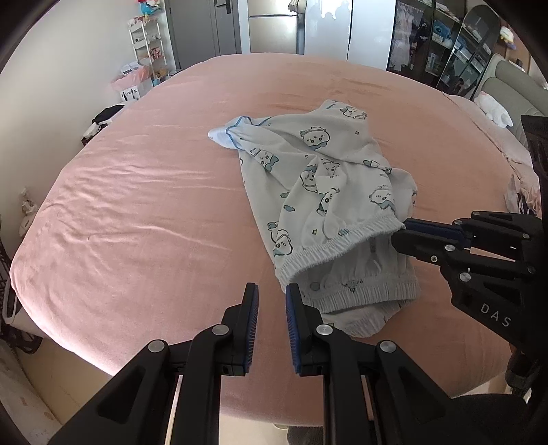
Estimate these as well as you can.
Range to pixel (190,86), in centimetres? 51.1 cm
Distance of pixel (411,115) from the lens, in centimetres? 39.9 cm
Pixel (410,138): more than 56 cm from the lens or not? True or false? false
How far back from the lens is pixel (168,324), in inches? 6.5 in
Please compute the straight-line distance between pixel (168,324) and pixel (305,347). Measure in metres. 0.144 m
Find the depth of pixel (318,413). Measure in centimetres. 12.1 cm
